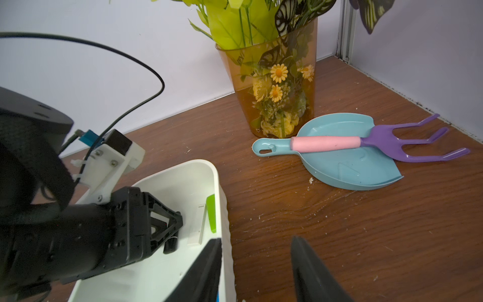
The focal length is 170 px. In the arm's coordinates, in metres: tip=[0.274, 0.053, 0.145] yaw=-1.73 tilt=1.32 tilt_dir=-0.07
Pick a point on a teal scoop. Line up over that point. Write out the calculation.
Teal scoop: pixel (348, 167)
Where the gripper would land: (287, 298)
Error right in the picture ≈ 0.112 m
Error up in the picture ≈ 0.140 m
Picture right, in the arm's axes = (cos(yaw), sin(yaw)) = (cos(-1.73), sin(-1.73)) = (-0.159, -0.987)
Picture up, in the arm's axes = (-sin(yaw), cos(yaw)) = (0.987, -0.159)
Move = error right * picture right + error up * picture up = 0.112 * (-0.159, -0.987) + 0.140 * (0.987, -0.159) = (0.120, -0.133) m
Target = tip + move = (0.274, 0.053) + (0.120, -0.133) = (0.394, -0.080) m
Length of the move = sqrt(0.120^2 + (-0.133)^2) = 0.179 m
Lined up before moving (within 0.02 m)? 0.179 >= 0.02, so no
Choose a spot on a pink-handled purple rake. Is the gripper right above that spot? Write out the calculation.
Pink-handled purple rake: pixel (379, 141)
Where the gripper would land: (287, 298)
Error right in the picture ≈ 0.166 m
Error up in the picture ≈ 0.165 m
Picture right, in the arm's axes = (cos(yaw), sin(yaw)) = (cos(-1.73), sin(-1.73)) = (-0.159, -0.987)
Picture up, in the arm's axes = (-sin(yaw), cos(yaw)) = (0.987, -0.159)
Move = error right * picture right + error up * picture up = 0.166 * (-0.159, -0.987) + 0.165 * (0.987, -0.159) = (0.136, -0.190) m
Target = tip + move = (0.274, 0.053) + (0.136, -0.190) = (0.410, -0.137) m
Length of the move = sqrt(0.136^2 + (-0.190)^2) = 0.234 m
Lined up (within 0.02 m)? 0.234 >= 0.02, so no
